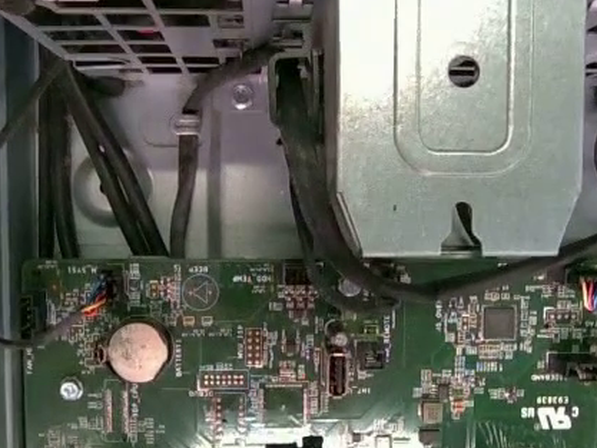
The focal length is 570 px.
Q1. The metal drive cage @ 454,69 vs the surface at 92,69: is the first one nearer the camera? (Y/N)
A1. Y.

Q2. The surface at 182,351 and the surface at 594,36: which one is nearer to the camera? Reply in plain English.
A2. It's the surface at 594,36.

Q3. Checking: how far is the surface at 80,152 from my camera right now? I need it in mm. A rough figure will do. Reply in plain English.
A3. About 200 mm.

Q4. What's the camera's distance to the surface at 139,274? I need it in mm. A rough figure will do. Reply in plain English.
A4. About 188 mm.

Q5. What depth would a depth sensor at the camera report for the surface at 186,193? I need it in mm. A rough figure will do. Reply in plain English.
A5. It's 203 mm away.

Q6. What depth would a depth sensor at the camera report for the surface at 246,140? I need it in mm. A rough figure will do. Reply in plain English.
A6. 203 mm or so.

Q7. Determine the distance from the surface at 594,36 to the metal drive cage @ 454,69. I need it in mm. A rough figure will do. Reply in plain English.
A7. Around 59 mm.

